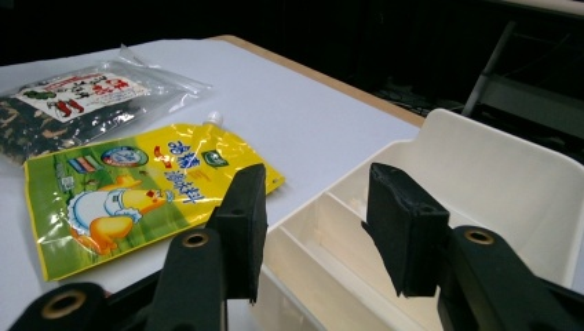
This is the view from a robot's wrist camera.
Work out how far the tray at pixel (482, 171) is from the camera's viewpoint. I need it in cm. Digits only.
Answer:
26.6
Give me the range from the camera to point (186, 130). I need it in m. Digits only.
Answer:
0.353
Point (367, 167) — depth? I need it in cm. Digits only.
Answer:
27.4
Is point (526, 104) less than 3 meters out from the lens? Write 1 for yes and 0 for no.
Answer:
1
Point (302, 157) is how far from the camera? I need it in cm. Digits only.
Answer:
35.5
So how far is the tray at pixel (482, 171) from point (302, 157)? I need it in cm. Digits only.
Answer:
18.2
